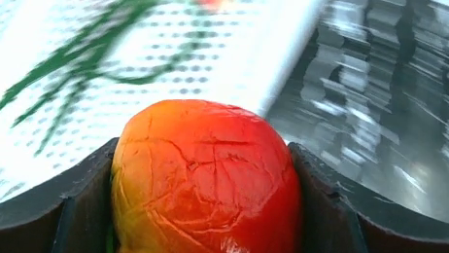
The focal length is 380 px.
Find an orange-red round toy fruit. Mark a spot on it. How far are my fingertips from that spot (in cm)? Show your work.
Where the fingertips would meet: pixel (212, 152), depth ~ 14.9 cm
Orange-red round toy fruit: pixel (208, 200), depth ~ 9.8 cm
Forward = object depth - fingertip depth = 9.8 - 14.9 = -5.1 cm
Right of the fingertips ~ 0.0 cm
Down from the fingertips ~ 0.6 cm
Distance = sqrt(forward**2 + right**2 + down**2) = sqrt((-5.1)**2 + 0.0**2 + 0.6**2) = 5.1 cm
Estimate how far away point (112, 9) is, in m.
0.35
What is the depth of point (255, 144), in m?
0.11
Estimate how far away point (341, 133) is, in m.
0.36
